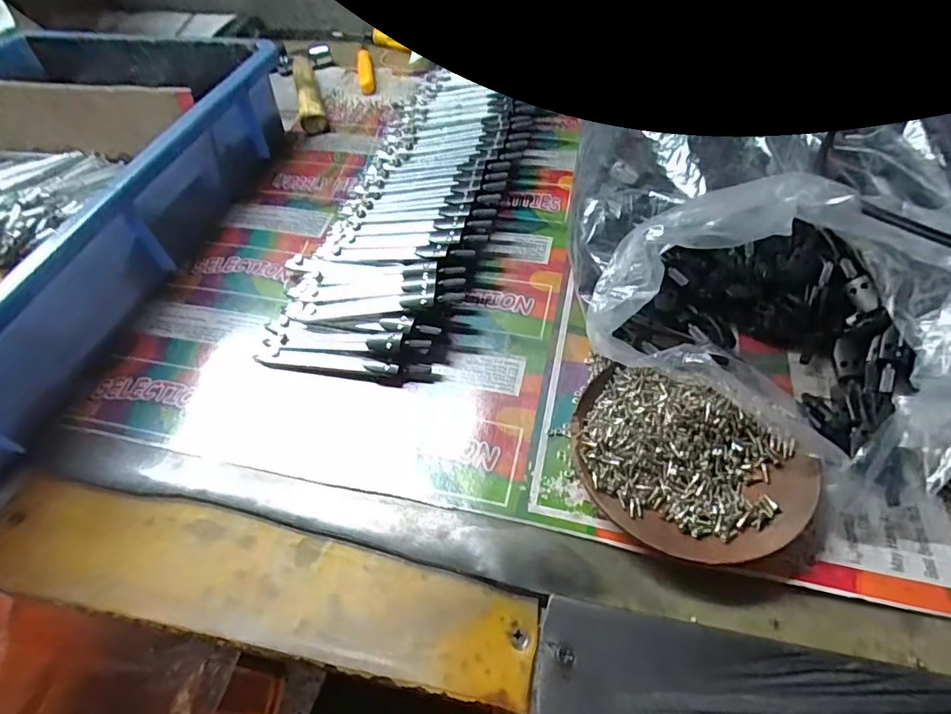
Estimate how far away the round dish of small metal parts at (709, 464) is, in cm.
25.3
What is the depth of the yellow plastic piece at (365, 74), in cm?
53.6
